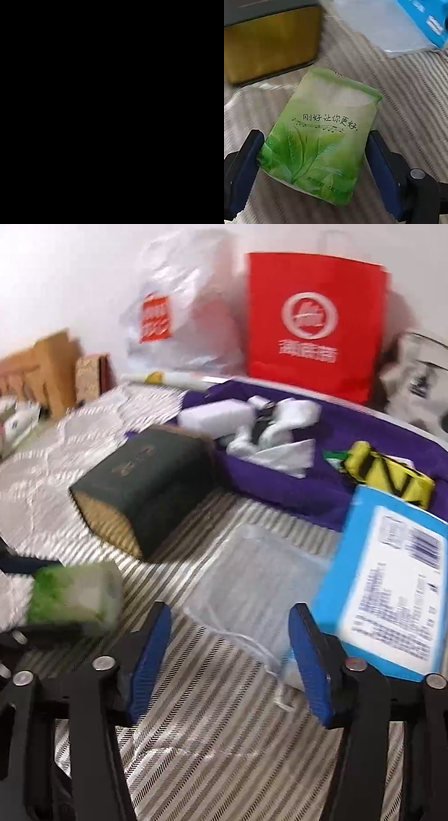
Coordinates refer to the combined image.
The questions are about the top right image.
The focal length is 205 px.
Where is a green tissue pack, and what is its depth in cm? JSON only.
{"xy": [321, 140], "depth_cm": 11.0}
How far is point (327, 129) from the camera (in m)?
0.11
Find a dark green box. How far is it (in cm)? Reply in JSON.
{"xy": [258, 10], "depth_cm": 13.0}
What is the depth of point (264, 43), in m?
0.14
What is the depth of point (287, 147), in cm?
10.8
